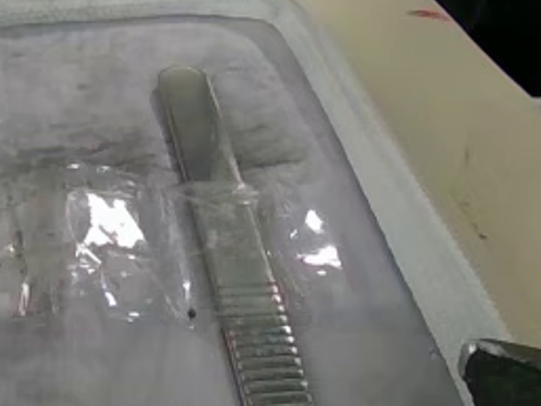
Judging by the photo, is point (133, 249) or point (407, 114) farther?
point (407, 114)

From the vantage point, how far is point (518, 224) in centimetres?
15.0

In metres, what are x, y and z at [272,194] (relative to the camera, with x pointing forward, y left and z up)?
(0.132, 0.000, 0.001)

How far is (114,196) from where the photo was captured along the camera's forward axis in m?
0.125

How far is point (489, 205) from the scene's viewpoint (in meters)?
0.152

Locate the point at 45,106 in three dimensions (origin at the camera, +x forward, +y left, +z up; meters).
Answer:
(0.141, 0.039, 0.017)

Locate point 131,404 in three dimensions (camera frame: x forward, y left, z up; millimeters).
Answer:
(98, 17, -24)

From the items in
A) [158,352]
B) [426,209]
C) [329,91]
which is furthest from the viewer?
[329,91]

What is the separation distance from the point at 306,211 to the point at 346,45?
69 mm

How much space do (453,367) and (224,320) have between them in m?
0.030

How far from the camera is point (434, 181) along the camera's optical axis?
0.154 meters

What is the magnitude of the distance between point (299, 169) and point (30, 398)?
0.200ft

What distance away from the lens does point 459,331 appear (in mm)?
115

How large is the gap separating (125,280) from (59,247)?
0.44 inches

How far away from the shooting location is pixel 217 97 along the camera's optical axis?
5.97 inches

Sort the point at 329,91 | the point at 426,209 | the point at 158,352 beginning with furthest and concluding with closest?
1. the point at 329,91
2. the point at 426,209
3. the point at 158,352

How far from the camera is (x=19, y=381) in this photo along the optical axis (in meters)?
0.097

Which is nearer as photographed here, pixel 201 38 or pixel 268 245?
pixel 268 245

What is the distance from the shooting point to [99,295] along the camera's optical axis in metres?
0.110

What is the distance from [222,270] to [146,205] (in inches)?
0.68

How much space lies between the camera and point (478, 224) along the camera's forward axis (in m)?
0.147

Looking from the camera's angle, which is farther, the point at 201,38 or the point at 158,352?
the point at 201,38
